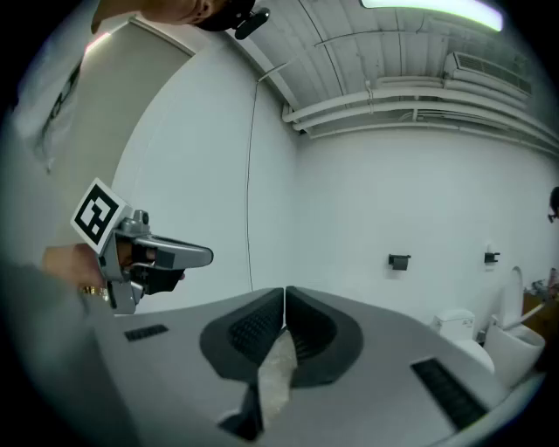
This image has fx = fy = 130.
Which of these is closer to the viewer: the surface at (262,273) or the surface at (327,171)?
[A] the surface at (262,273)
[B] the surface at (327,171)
[A]

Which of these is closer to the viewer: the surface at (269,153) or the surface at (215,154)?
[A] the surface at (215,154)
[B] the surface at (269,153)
[A]

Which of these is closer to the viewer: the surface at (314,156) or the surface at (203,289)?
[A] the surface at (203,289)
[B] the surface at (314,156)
[A]

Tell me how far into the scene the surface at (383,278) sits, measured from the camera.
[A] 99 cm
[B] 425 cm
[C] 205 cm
[A]

